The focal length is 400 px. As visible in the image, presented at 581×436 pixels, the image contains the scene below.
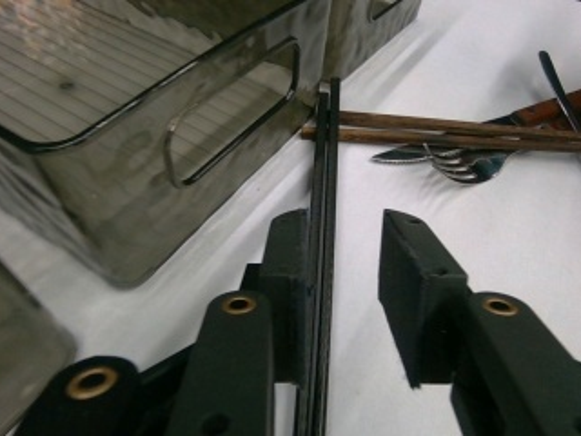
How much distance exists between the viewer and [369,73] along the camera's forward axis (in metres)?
0.27

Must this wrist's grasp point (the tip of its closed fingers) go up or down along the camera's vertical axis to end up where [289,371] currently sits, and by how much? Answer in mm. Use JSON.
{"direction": "down", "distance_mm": 23}

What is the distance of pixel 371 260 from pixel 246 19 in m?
0.17

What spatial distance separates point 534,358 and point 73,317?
0.15 metres

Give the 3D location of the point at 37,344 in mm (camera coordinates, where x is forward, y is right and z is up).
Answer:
(121, -75, -38)

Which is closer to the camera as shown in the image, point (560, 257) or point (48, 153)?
point (48, 153)

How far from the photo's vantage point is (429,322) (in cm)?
7.4

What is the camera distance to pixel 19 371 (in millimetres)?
119

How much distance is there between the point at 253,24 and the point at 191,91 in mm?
38

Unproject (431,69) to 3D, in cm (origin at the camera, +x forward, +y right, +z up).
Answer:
(27.7, 10.1, 10.6)

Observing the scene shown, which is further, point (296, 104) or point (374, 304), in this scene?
point (296, 104)

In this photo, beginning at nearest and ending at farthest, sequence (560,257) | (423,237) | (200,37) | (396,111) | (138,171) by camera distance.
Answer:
1. (423,237)
2. (138,171)
3. (560,257)
4. (396,111)
5. (200,37)

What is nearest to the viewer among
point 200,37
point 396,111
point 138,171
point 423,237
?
point 423,237

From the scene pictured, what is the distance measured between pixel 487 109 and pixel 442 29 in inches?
4.01

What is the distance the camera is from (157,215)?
147 millimetres

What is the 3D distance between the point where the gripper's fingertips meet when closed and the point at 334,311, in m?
0.06

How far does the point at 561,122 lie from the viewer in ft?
0.77

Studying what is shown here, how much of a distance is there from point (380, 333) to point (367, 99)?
155 millimetres

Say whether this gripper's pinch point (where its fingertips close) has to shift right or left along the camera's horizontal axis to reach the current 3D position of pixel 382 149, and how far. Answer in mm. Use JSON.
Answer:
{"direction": "right", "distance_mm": 37}

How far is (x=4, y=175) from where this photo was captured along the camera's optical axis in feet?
0.44

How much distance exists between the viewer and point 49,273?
16.3 centimetres

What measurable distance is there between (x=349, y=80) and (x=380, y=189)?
97 mm

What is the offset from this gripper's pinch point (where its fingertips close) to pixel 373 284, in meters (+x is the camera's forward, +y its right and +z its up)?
(0.057, 0.021, -0.021)

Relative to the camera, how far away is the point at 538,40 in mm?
314

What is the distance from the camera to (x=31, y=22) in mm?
275

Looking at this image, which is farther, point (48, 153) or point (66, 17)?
point (66, 17)

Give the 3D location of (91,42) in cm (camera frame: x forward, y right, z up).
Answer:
(26.7, -13.1, 11.6)
